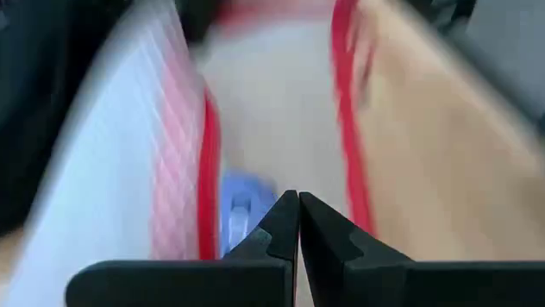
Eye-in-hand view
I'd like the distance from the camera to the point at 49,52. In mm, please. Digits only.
212
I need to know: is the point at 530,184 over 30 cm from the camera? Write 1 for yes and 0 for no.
0
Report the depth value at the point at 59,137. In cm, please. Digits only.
22
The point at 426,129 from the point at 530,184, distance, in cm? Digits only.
7
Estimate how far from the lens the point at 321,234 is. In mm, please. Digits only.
72
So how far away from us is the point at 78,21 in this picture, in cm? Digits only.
23
